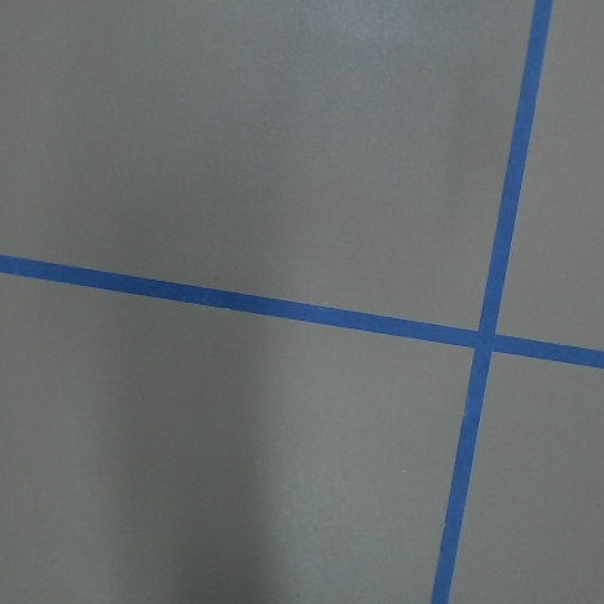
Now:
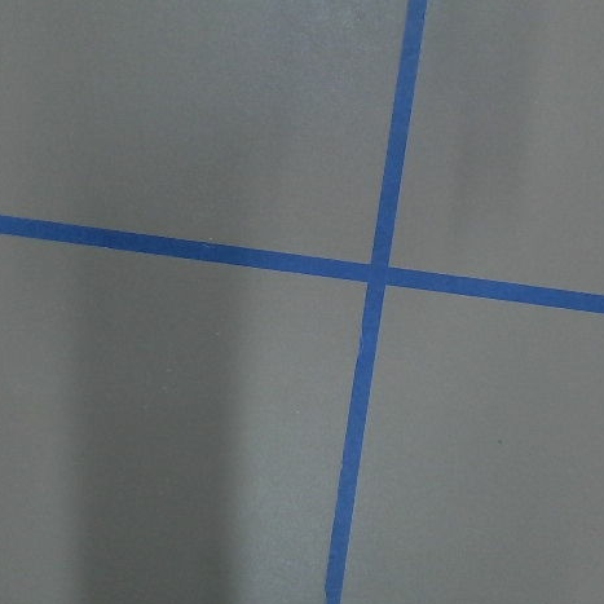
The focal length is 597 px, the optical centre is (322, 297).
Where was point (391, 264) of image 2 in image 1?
[497, 332]
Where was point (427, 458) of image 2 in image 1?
[527, 519]
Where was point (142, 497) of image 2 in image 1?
[252, 550]
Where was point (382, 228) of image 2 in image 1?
[490, 297]
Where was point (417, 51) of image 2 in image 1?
[527, 131]
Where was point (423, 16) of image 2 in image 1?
[534, 99]
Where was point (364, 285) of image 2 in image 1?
[470, 350]
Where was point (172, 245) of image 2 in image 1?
[290, 309]
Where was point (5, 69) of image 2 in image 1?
[140, 141]
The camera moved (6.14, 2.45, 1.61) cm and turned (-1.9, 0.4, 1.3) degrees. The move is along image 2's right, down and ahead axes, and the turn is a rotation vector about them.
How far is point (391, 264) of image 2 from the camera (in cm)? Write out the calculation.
In image 1: (497, 332)
Lens distortion: small
Without the rotation = (497, 332) rotated by (1.9, -0.4, -1.3) degrees = (493, 308)
Disparity in x = 493 − 391 = 102 px
Pixels from centre = 493 − 322 = 171 px
Depth = (focal length × move right − pixels from centre × move ahead) / disparity = (597 × 6.14 − 171 × 1.61) / 102 = (3665.58 − 275.31) / 102 = 3390.27 / 102 = 33.2 cm
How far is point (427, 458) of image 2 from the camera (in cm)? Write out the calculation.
In image 1: (527, 519)
Lens distortion: small
Without the rotation = (527, 519) rotated by (1.9, -0.4, -1.3) degrees = (525, 492)
Disparity in x = 525 − 427 = 98 px
Pixels from centre = 525 − 322 = 203 px
Depth = (focal length × move right − pixels from centre × move ahead) / disparity = (597 × 6.14 − 203 × 1.61) / 98 = (3665.58 − 326.83) / 98 = 3338.75 / 98 = 34.1 cm
